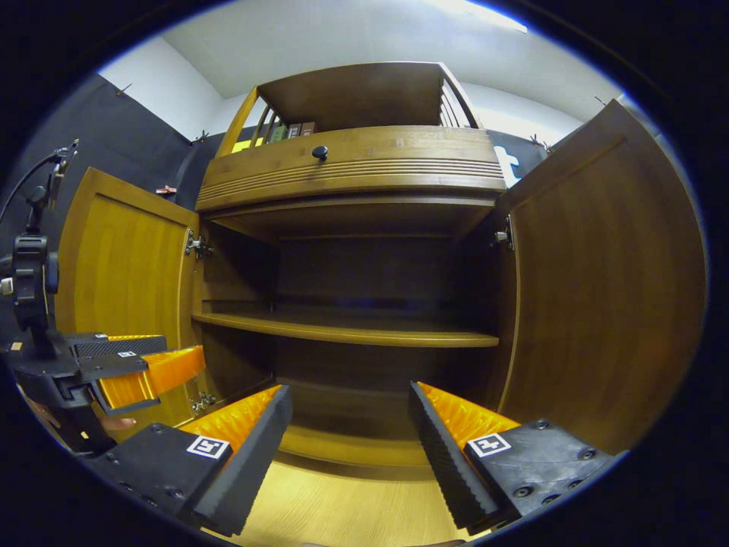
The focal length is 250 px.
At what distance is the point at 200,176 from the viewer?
35.59 inches

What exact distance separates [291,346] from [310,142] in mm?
635

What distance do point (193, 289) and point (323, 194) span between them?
32.3cm

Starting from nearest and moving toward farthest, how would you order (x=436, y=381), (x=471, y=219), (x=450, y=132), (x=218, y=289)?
(x=450, y=132) → (x=471, y=219) → (x=218, y=289) → (x=436, y=381)

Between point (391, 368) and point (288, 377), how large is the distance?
1.066ft

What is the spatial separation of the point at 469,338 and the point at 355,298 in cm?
40.2

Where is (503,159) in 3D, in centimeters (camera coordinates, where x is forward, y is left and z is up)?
(92.8, -69.2, 63.4)

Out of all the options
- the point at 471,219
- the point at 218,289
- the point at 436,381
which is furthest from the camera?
the point at 436,381

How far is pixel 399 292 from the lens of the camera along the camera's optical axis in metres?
0.660

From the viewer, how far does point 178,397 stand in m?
0.312

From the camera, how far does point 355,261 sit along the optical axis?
693 millimetres

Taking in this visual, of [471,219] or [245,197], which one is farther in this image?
[471,219]

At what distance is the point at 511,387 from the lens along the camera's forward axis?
244 mm

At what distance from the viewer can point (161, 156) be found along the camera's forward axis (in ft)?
2.473

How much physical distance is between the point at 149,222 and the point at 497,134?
4.951 feet

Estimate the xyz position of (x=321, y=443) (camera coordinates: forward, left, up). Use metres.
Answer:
(0.377, 0.080, -0.392)

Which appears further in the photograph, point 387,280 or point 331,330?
point 387,280

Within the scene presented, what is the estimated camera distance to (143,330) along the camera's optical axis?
26.3 centimetres

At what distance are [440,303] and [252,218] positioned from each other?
52.3 centimetres

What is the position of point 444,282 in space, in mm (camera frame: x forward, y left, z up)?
(646, -222, -29)

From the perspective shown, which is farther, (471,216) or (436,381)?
(436,381)

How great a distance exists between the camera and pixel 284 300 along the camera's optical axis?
70.4 cm

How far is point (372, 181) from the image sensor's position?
0.340 meters
